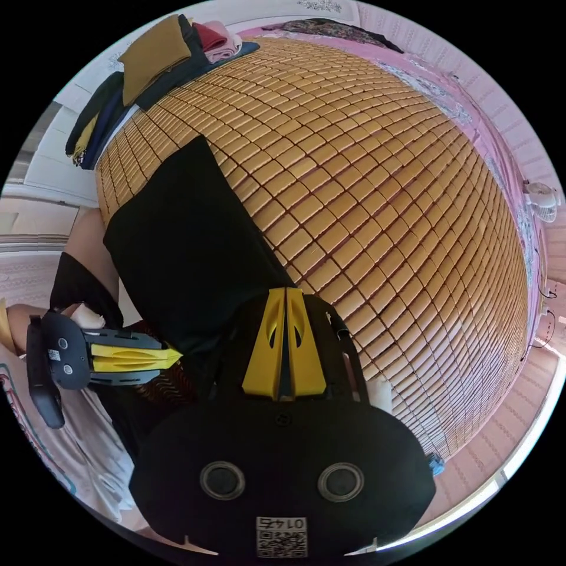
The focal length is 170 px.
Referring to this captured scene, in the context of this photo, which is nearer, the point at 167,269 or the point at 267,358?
the point at 267,358

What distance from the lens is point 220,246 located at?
7.01 inches

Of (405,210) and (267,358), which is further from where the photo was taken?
(405,210)

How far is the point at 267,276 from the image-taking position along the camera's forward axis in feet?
0.582

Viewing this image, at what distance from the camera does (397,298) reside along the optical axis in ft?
0.574

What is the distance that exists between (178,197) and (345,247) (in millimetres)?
226

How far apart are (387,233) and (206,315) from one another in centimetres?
24.2

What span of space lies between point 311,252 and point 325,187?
0.278 feet

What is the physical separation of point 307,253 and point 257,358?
137 millimetres

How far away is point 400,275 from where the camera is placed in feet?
0.571

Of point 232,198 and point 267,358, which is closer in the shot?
point 267,358

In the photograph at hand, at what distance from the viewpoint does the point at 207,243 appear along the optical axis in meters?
0.179

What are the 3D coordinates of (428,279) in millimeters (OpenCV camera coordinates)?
(189, -11, 168)

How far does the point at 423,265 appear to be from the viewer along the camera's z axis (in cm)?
16.9

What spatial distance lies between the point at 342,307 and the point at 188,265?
0.191 metres

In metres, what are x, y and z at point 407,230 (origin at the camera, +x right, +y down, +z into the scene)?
(0.158, -0.075, 0.170)

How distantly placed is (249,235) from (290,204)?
2.38 inches

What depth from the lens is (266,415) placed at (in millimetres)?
45

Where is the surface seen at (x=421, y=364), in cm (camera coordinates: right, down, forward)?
(20.0, 11.0, 17.5)

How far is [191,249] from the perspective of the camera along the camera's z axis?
0.591 ft

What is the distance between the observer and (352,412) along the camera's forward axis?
4.4cm
